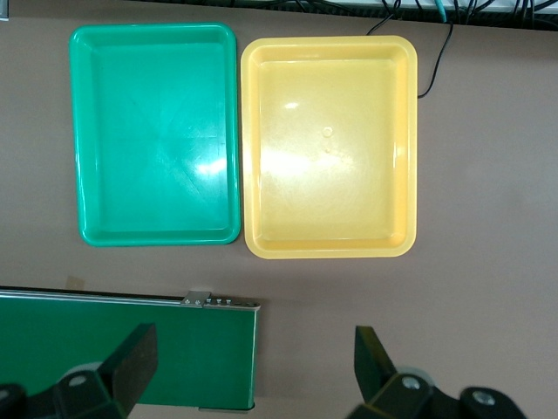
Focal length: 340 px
> For the log: distance between the surface at (475, 162) and the surface at (77, 61)? Round it. Use a full sentence.
distance from the surface at (475, 162) to the surface at (77, 61) is roughly 25 inches
> Tell me how far into the scene the surface at (77, 61) sits, measured from the camera. Round it. Use a full sentence.
The surface at (77, 61) sits 20 inches from the camera.
> Depth to the surface at (475, 162), please. Round it. Use a full sentence.
From where the picture was taken, the surface at (475, 162) is about 21 inches away.
> Tell me the distance from the camera to the surface at (7, 216). Round it. Use a full sentence.
Along the camera's viewing axis, the surface at (7, 216) is 22 inches out.
> From where this photo was taken, how far away is the surface at (173, 230)? Round it. Use a full sentence.
The range from the camera to the surface at (173, 230) is 21 inches.
